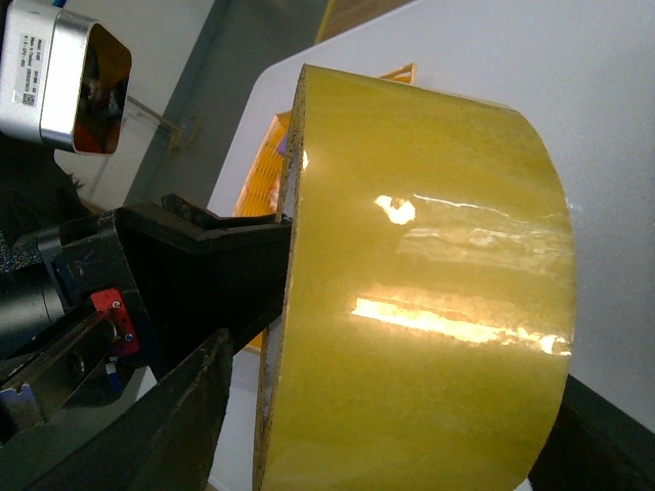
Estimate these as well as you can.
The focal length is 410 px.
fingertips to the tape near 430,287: 0.038 m
